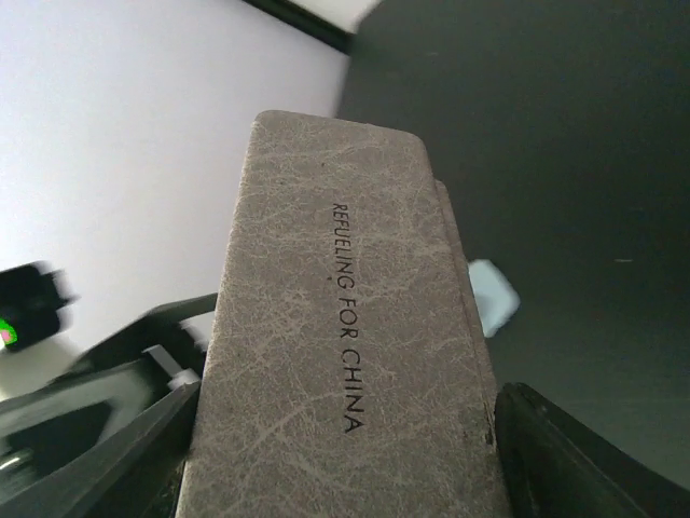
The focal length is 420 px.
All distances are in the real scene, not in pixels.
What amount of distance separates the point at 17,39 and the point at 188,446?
2.520 feet

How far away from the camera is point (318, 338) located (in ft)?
0.327

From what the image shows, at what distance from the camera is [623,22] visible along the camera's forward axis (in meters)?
0.285

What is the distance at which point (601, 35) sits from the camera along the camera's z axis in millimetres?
298

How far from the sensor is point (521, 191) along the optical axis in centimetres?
33.1

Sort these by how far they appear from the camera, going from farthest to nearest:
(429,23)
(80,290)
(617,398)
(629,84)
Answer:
(80,290), (429,23), (629,84), (617,398)

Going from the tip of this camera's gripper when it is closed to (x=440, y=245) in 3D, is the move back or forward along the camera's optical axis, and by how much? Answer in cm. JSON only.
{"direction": "forward", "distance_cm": 2.8}

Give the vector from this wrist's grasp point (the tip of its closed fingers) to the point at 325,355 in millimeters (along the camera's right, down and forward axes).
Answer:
(-6, -11, 2)

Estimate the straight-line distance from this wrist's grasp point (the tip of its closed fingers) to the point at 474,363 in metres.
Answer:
0.032

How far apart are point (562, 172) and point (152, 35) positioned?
67.8 cm

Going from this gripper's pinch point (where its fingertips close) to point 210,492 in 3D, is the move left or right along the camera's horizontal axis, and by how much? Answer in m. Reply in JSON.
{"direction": "left", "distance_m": 0.026}

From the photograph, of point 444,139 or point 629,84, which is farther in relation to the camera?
point 444,139

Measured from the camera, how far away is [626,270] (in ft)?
0.807

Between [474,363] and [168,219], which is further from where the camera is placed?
[168,219]

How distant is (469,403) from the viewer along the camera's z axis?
0.315ft

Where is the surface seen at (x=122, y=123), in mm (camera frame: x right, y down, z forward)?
(-349, -218, 668)

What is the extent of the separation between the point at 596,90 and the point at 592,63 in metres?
0.024

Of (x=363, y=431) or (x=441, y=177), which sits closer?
(x=363, y=431)

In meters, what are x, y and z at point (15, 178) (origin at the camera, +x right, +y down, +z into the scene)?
(-0.473, -0.119, 0.607)

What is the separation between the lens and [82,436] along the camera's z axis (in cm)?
18.1

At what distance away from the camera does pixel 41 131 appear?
0.619 meters

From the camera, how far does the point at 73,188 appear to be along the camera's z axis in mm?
640

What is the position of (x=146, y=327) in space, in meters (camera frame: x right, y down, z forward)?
(-0.127, 0.044, 0.273)

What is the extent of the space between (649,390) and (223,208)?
0.659m

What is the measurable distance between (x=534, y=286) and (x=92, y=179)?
0.648 meters

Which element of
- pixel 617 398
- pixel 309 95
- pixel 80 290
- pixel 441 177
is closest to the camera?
pixel 617 398
